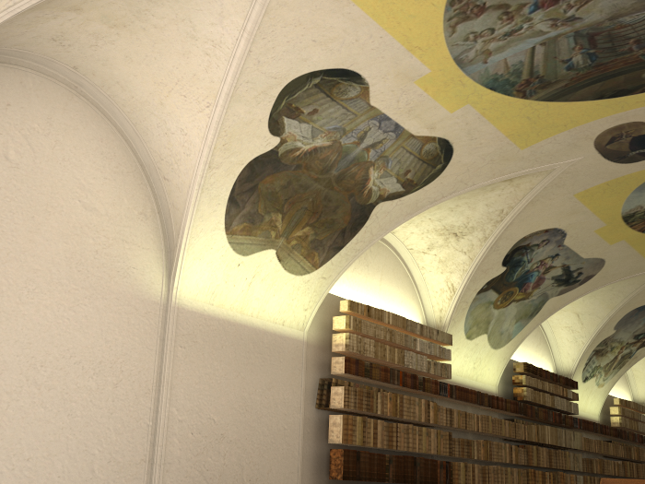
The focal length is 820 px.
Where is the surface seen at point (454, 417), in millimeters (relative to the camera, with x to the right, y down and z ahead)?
(2663, 3530, 16642)

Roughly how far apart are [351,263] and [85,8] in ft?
21.8

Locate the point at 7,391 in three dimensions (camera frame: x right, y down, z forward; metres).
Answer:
(-3.52, 1.67, 9.06)

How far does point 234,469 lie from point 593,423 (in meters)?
15.2

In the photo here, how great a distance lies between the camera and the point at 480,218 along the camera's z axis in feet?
52.1

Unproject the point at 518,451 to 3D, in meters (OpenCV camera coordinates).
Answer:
(4.50, 4.81, 19.03)

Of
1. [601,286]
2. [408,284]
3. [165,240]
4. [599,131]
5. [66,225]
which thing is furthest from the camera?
[601,286]

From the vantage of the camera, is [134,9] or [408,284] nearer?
[134,9]

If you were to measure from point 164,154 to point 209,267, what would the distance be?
5.86 feet

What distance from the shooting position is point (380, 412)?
14287 millimetres

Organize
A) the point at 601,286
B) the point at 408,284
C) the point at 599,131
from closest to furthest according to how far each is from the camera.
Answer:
the point at 599,131 → the point at 408,284 → the point at 601,286

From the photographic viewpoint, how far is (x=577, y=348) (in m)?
23.3

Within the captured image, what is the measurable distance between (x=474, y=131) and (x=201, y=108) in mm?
4581

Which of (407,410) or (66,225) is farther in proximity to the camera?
(407,410)

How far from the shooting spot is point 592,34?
10724 mm

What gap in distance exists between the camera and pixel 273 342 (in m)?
13.0

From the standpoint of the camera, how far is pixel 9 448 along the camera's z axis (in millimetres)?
8990

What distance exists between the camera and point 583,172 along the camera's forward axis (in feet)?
48.7

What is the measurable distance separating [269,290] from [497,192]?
4.96m

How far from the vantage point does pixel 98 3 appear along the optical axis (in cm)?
898

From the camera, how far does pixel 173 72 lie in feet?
33.4

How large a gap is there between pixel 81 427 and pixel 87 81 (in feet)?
14.3

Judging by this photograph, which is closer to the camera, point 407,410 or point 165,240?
point 165,240
